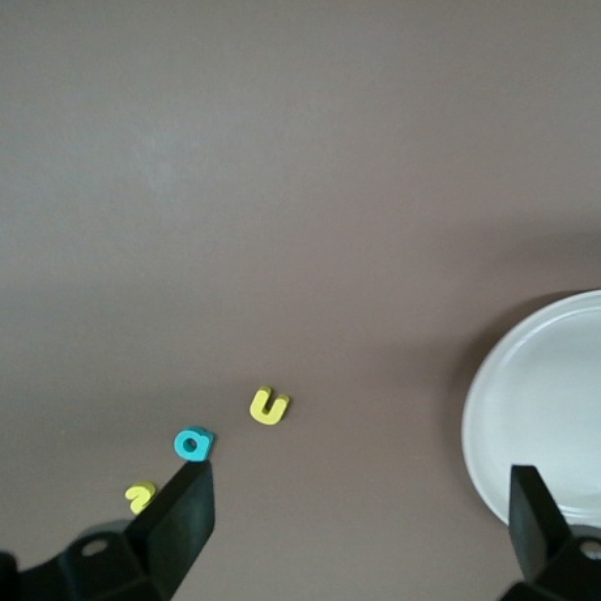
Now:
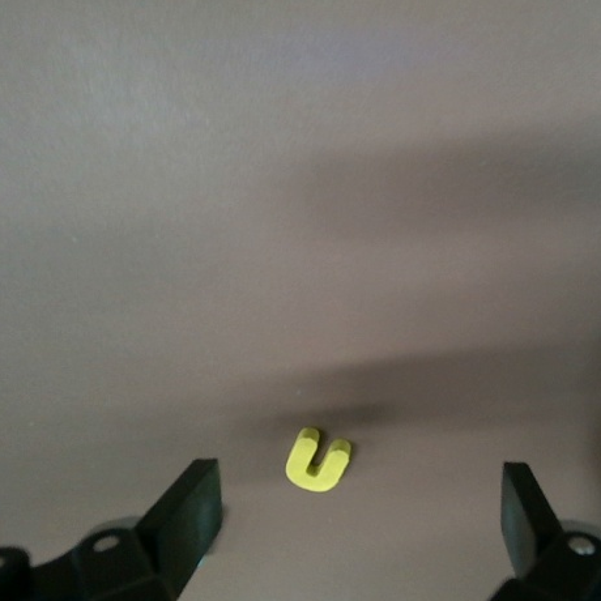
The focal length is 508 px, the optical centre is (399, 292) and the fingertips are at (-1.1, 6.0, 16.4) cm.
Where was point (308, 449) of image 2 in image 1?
[263, 398]
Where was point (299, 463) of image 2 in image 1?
[258, 406]
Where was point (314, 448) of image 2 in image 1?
[266, 397]
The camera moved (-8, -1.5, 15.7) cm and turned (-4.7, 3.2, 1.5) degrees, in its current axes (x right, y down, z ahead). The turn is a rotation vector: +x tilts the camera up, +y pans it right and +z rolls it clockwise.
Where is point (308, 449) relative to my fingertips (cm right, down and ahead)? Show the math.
In image 1: (263, 398)
Lens distortion: small
Without the rotation = (263, 398) rotated by (4.7, -3.2, -1.5) degrees = (237, 360)
Disparity in y = 360 - 449 = -89 px
Pixels from centre = 360 - 292 = 68 px
Depth = (focal length * move down - pixels from centre * move ahead) / disparity = (508 * (-1.5) - 68 * 15.7) / (-89) = (-762 - 1067.6) / (-89) = -1829.6 / (-89) = 20.6 cm
Right of the camera = (x - centre x) * depth / focal length = (308 - 399) * 20.6 / 508 = -3.7 cm
Down from the camera = (y - centre y) * depth / focal length = (449 - 292) * 20.6 / 508 = 6.4 cm
From the fingertips = (right, down, depth) - fingertips = (-3.7, 6.4, 20.6) - (-1.1, 6.0, 16.4) = (-2.6, 0.4, 4.2) cm
Between the fingers? no
